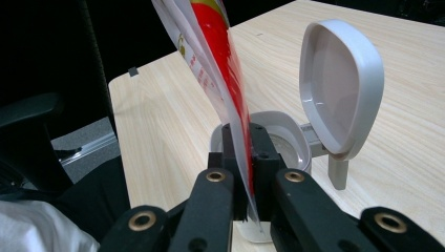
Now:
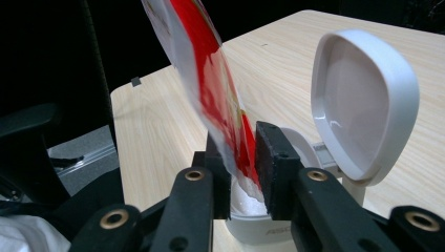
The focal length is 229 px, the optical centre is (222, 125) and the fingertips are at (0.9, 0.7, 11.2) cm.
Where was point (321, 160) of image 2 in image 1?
[308, 139]
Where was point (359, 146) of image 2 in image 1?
[340, 125]
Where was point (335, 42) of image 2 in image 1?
[319, 31]
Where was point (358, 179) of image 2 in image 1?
[338, 152]
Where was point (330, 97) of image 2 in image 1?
[316, 82]
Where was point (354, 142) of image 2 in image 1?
[336, 122]
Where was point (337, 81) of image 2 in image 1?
[322, 67]
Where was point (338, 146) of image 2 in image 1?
[322, 125]
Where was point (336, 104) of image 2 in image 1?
[321, 88]
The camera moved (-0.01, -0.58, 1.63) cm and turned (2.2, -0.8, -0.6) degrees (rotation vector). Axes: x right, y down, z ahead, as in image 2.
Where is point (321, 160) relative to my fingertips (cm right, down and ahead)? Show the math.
In image 1: (308, 139)
Lens distortion: small
Without the rotation = (308, 139) rotated by (-2.2, 0.8, 0.6) degrees = (312, 149)
Shift in y = 149 - 160 = -11 px
Pixels from centre = 149 - 125 = 24 px
Depth = (focal length * move down - pixels from centre * move ahead) / shift = (229 * (-0.58) - 24 * 1.63) / (-11) = (-132.82 - 39.12) / (-11) = -171.94 / (-11) = 15.6 cm
Right of the camera = (x - centre x) * depth / focal length = (321 - 222) * 15.6 / 229 = 6.7 cm
Down from the camera = (y - centre y) * depth / focal length = (160 - 125) * 15.6 / 229 = 2.4 cm
From the fingertips = (right, down, depth) - fingertips = (6.7, 2.4, 15.6) - (0.9, 0.7, 11.2) = (5.8, 1.7, 4.4) cm
Between the fingers? no
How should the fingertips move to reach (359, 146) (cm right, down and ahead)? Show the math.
In image 1: (340, 125)
Lens distortion: small
Without the rotation = (340, 125) rotated by (-2.2, 0.8, 0.6) degrees = (344, 135)
Shift in x = 344 - 359 = -15 px
Pixels from centre = 344 - 222 = 122 px
Depth = (focal length * move right - pixels from centre * move ahead) / shift = (229 * (-0.01) - 122 * 1.63) / (-15) = (-2.29 - 198.86) / (-15) = -201.15 / (-15) = 13.4 cm
Right of the camera = (x - centre x) * depth / focal length = (359 - 222) * 13.4 / 229 = 8.0 cm
Down from the camera = (y - centre y) * depth / focal length = (146 - 125) * 13.4 / 229 = 1.2 cm
From the fingertips = (right, down, depth) - fingertips = (8.0, 1.2, 13.4) - (0.9, 0.7, 11.2) = (7.1, 0.5, 2.2) cm
Between the fingers? no
